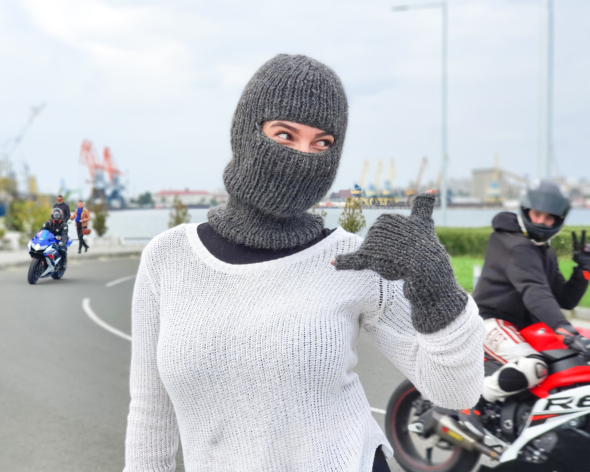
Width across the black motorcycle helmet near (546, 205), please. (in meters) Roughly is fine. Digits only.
0.23
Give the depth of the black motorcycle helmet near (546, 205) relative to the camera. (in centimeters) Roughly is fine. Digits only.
310
